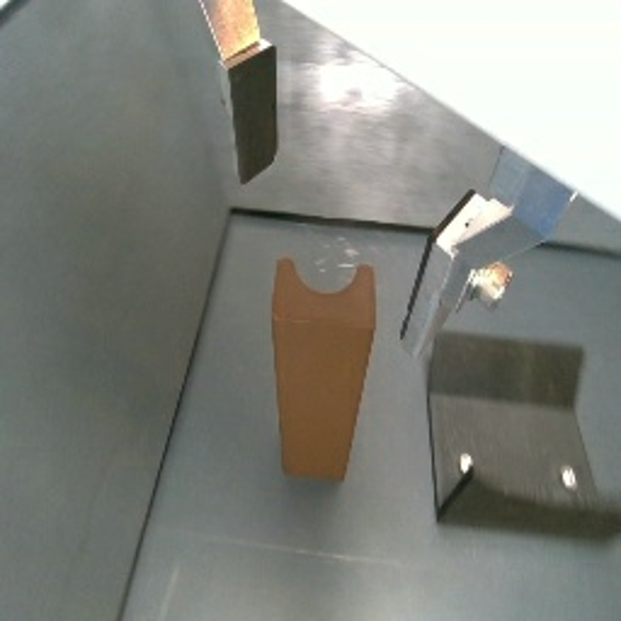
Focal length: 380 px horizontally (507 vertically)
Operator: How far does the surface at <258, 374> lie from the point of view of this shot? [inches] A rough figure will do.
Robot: 13 inches
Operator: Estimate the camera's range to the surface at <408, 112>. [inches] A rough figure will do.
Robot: 15 inches
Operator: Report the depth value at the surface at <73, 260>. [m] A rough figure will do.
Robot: 0.27 metres
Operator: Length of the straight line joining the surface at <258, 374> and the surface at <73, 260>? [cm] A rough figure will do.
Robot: 15 centimetres
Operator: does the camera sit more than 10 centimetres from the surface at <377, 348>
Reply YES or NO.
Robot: YES
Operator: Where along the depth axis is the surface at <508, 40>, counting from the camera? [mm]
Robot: 65 millimetres
